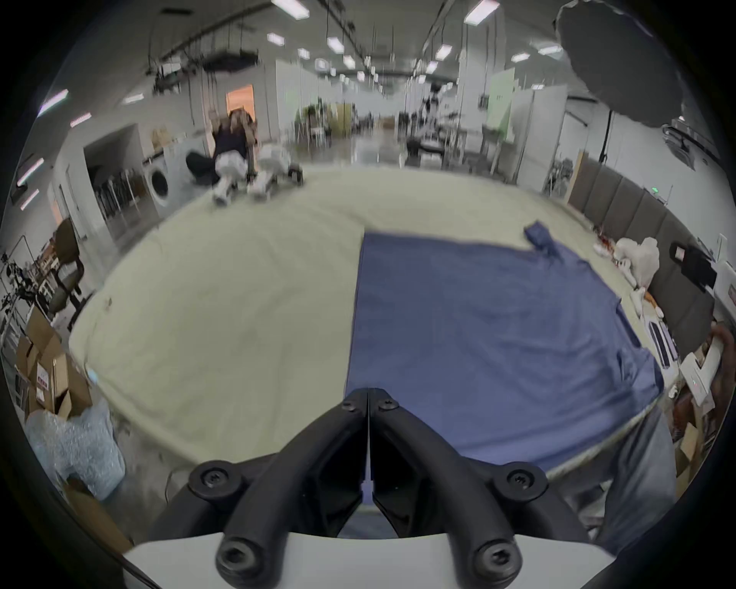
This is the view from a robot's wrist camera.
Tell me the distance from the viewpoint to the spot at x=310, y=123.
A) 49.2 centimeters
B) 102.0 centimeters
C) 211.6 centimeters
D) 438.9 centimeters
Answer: D) 438.9 centimeters
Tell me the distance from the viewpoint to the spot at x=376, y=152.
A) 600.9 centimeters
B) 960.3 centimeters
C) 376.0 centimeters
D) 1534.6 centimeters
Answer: C) 376.0 centimeters
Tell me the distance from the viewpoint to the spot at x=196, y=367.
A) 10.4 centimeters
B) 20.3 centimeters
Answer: B) 20.3 centimeters
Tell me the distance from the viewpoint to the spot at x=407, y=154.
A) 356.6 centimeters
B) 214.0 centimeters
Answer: A) 356.6 centimeters
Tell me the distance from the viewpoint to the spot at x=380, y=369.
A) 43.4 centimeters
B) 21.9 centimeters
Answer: B) 21.9 centimeters
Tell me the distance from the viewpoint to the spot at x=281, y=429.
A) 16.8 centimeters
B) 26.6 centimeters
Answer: A) 16.8 centimeters
